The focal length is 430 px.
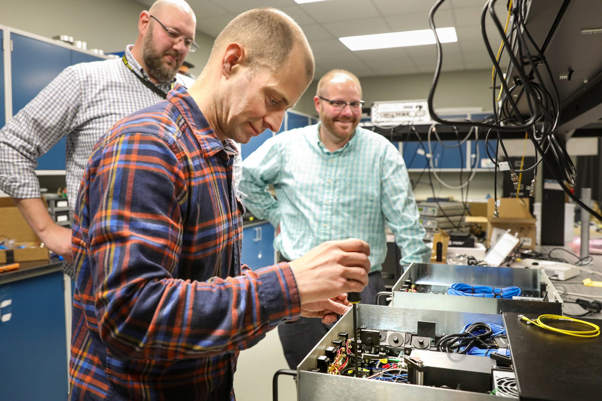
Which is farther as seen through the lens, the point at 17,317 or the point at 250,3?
the point at 250,3

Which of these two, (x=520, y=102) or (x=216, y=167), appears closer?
(x=216, y=167)

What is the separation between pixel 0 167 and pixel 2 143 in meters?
0.09

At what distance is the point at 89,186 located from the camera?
0.63 metres

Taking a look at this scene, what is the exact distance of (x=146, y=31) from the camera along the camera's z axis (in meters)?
1.63

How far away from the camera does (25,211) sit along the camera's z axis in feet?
5.08

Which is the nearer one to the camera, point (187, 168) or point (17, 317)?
point (187, 168)

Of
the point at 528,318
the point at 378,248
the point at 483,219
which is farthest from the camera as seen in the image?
the point at 483,219

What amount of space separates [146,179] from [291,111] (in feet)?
16.0

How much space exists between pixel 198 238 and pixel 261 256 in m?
3.91

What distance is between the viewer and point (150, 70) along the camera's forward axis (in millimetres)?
1646

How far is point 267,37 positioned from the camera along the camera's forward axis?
71cm

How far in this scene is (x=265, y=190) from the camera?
2195mm

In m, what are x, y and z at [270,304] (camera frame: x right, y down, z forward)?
(-0.04, 0.15, 0.60)

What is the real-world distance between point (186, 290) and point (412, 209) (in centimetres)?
151

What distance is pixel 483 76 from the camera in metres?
6.44

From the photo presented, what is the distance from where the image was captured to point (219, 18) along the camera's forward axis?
440 centimetres

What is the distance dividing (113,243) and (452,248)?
2637 mm

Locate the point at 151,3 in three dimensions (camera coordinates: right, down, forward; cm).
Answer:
(-142, -186, 405)

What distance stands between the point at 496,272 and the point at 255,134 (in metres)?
1.19

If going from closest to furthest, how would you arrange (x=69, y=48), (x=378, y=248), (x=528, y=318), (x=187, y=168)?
(x=187, y=168), (x=528, y=318), (x=378, y=248), (x=69, y=48)

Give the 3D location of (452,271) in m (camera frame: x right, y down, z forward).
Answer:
(0.57, 0.26, 1.60)

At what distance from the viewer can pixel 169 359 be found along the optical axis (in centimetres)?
58
